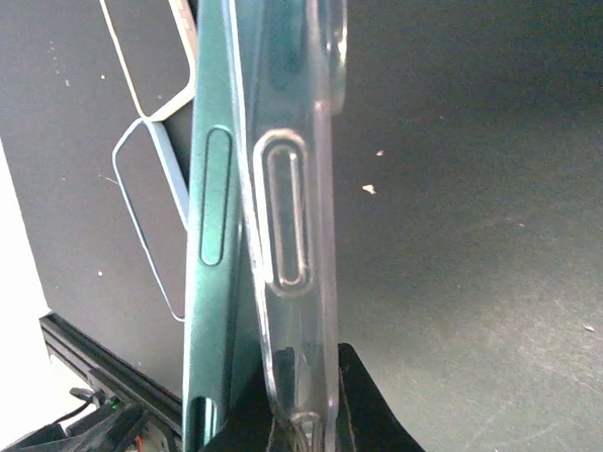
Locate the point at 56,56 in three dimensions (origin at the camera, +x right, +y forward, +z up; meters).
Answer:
(-0.233, 0.371, 0.161)

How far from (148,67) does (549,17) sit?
9.11 inches

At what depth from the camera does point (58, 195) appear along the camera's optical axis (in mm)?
463

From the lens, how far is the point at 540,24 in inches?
5.16

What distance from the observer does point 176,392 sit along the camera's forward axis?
0.392 meters

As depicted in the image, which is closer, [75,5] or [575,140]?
[575,140]

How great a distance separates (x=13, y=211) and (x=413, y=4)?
70.7cm

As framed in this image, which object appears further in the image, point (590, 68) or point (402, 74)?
point (402, 74)

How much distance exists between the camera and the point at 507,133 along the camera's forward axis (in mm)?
146

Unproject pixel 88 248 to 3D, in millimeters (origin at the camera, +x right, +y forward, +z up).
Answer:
(-242, 444, -25)

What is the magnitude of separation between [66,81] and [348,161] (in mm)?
321

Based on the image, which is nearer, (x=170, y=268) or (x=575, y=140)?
(x=575, y=140)

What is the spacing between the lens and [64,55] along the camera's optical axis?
0.359 meters

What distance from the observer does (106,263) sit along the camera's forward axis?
0.421 m

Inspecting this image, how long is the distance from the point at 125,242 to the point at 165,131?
144mm

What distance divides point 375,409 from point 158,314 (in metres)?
0.347

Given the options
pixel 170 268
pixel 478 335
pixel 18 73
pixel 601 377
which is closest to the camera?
pixel 601 377

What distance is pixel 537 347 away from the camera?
6.25 inches

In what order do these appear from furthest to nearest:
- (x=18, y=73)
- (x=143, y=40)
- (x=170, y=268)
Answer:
1. (x=18, y=73)
2. (x=170, y=268)
3. (x=143, y=40)

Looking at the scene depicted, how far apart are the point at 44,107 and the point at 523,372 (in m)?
0.491

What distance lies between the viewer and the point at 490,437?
0.183 metres

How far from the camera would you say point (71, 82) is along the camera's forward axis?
0.365 meters

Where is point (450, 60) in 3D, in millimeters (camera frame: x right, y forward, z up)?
(57, 152, 64)
